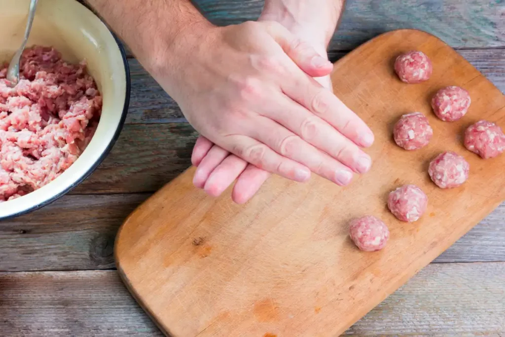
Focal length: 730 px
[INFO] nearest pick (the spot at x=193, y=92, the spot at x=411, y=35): The spot at x=193, y=92.
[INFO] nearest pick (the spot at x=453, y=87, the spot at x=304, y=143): The spot at x=304, y=143.
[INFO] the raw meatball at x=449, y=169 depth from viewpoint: 0.64 metres.
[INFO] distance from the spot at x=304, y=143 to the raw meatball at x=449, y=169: 0.15 metres.
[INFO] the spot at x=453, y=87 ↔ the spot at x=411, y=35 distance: 0.07 metres.
